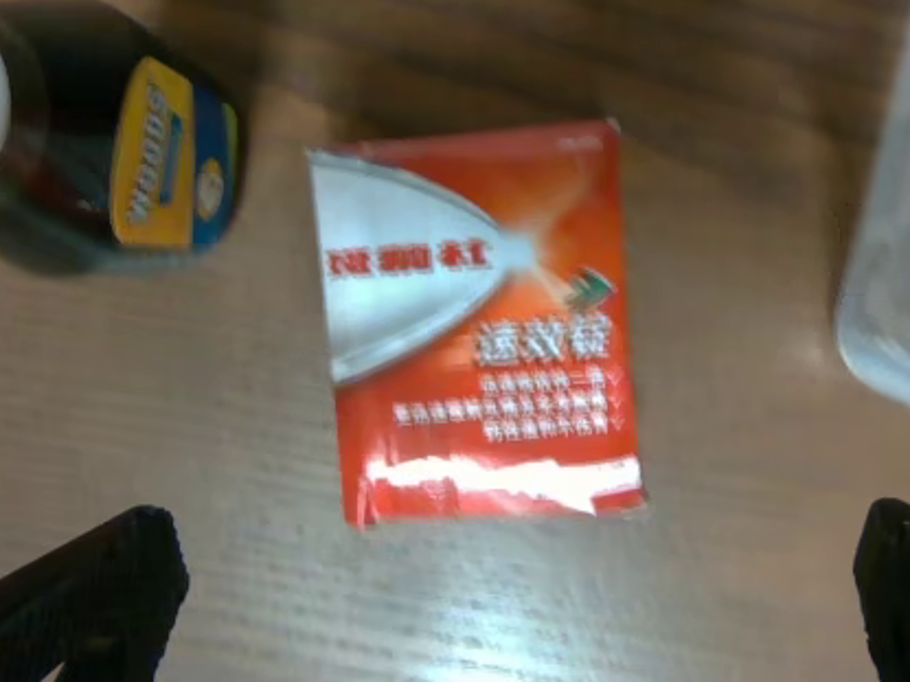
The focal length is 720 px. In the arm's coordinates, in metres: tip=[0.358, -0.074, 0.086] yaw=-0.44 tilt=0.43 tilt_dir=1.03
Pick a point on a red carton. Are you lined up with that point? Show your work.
Red carton: at (470, 229)
Where the gripper would land: (487, 432)
Gap right in the picture ~ -0.004 m
Gap up in the picture ~ 0.044 m
Picture right, in the arm's axes = (cos(yaw), sin(yaw)) = (cos(-0.44), sin(-0.44)) = (0.905, -0.426)
Picture up, in the arm's axes = (-sin(yaw), cos(yaw)) = (0.426, 0.905)
Move = gap right * picture right + gap up * picture up = -0.004 * (0.905, -0.426) + 0.044 * (0.426, 0.905) = (0.015, 0.042) m
New position = tip + move = (0.358, -0.074) + (0.015, 0.042) = (0.373, -0.032) m
Length of the move = sqrt(0.015**2 + 0.042**2) = 0.045 m
Lined up (within 0.02 m)? 0.045 >= 0.02, so no
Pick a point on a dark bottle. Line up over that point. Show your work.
Dark bottle: at (51, 130)
Where the gripper would land: (487, 432)
Gap right in the picture ~ -0.068 m
Gap up in the picture ~ 0.057 m
Picture right, in the arm's axes = (cos(yaw), sin(yaw)) = (cos(-0.44), sin(-0.44)) = (0.905, -0.426)
Picture up, in the arm's axes = (-sin(yaw), cos(yaw)) = (0.426, 0.905)
Move = gap right * picture right + gap up * picture up = -0.068 * (0.905, -0.426) + 0.057 * (0.426, 0.905) = (-0.037, 0.081) m
New position = tip + move = (0.358, -0.074) + (-0.037, 0.081) = (0.321, 0.007) m
Length of the move = sqrt((-0.037)**2 + 0.081**2) = 0.089 m
Lined up before the move (within 0.02 m)? 0.089 >= 0.02, so no
